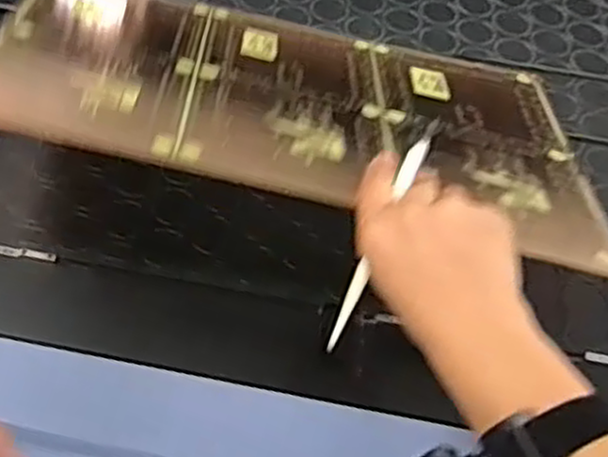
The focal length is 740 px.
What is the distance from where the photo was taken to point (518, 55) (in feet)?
2.56

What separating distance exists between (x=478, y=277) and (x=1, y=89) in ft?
1.04

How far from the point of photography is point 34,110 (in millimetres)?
473

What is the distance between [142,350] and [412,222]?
0.22 m

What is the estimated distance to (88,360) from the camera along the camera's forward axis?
0.52 m

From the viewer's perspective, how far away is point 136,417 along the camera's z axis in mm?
523

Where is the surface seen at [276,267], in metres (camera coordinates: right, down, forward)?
(-0.024, 0.030, 0.582)

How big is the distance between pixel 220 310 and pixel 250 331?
0.03 m

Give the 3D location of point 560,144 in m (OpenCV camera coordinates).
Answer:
(0.198, -0.065, 0.659)

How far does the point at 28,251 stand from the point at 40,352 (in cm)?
8.5

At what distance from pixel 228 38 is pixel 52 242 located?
239 mm

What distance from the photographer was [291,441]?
0.54 metres

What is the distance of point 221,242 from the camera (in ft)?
1.92

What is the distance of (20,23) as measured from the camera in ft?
1.88

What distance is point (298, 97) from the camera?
0.60 m

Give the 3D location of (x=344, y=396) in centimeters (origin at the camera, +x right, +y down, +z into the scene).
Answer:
(2.5, 11.7, 52.3)

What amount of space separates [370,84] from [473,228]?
24.9 cm

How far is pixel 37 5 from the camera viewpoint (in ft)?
1.99
